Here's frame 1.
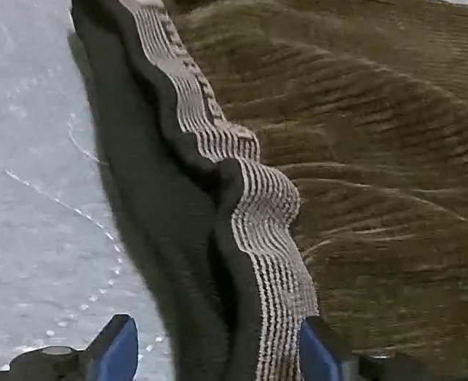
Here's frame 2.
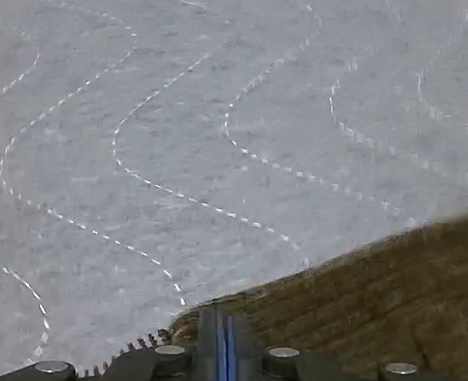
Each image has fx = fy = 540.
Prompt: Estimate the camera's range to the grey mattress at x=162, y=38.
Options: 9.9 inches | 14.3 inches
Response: 9.9 inches

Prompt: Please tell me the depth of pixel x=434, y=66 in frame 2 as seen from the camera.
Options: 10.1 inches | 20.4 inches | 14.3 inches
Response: 10.1 inches

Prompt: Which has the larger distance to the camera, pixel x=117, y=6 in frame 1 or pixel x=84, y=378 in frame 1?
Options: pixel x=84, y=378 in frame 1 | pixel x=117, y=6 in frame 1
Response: pixel x=117, y=6 in frame 1

